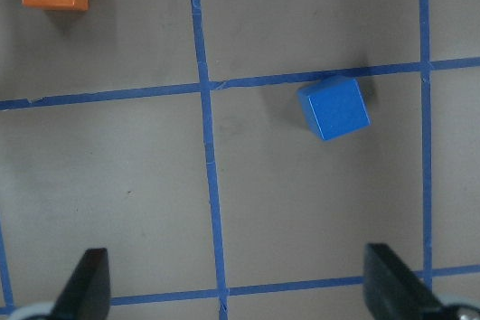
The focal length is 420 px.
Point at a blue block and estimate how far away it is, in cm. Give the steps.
Pixel: (332, 103)
Endpoints: (306, 117), (361, 97)
Apparent span = √((361 - 306)² + (117 - 97)²) = 59 px
Real span ≈ 5.7 cm
Depth = focal length · real span / apparent span = 420 · 5.7 / 59 = 40.6 cm
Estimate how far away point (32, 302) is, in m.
0.48
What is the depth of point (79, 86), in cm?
44.7
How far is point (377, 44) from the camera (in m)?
0.44
